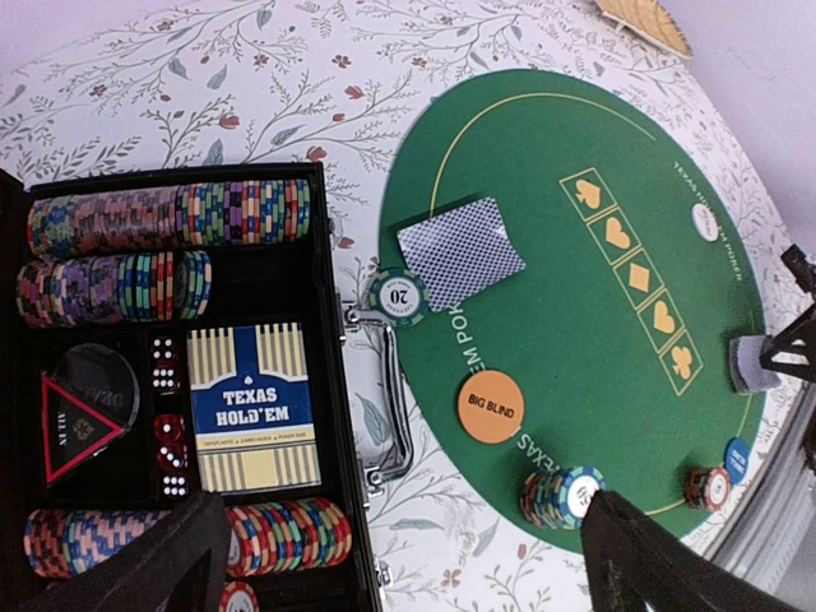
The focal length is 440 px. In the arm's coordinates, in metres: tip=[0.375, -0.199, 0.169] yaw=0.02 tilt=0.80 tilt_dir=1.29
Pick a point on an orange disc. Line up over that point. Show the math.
Orange disc: pixel (491, 400)
Spot straight below the gripper: (334, 475)
Offset right in the picture ≈ 0.107 m
Offset up in the picture ≈ 0.044 m
Picture right, in the arm's axes = (cos(yaw), sin(yaw)) = (cos(0.02), sin(0.02)) = (1.000, 0.020)
Picture up, in the arm's axes = (-sin(yaw), cos(yaw)) = (-0.020, 1.000)
Move = offset right * picture right + offset up * picture up = 0.107 * (1.000, 0.020) + 0.044 * (-0.020, 1.000) = (0.106, 0.046) m
Target = tip + move = (0.375, -0.199) + (0.106, 0.046) = (0.481, -0.153) m
Length of the move = sqrt(0.106^2 + 0.046^2) = 0.116 m
Already lined up (within 0.02 m)? 0.116 >= 0.02, so no
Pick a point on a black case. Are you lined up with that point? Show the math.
Black case: pixel (273, 283)
Spot straight below the gripper: (334, 475)
Offset right in the picture ≈ -0.038 m
Offset up in the picture ≈ 0.108 m
Picture right, in the arm's axes = (cos(yaw), sin(yaw)) = (cos(0.02), sin(0.02)) = (1.000, 0.020)
Picture up, in the arm's axes = (-sin(yaw), cos(yaw)) = (-0.020, 1.000)
Move = offset right * picture right + offset up * picture up = -0.038 * (1.000, 0.020) + 0.108 * (-0.020, 1.000) = (-0.040, 0.107) m
Target = tip + move = (0.375, -0.199) + (-0.040, 0.107) = (0.335, -0.092) m
Length of the move = sqrt((-0.040)^2 + 0.107^2) = 0.114 m
Lined up (within 0.02 m)? 0.114 >= 0.02, so no
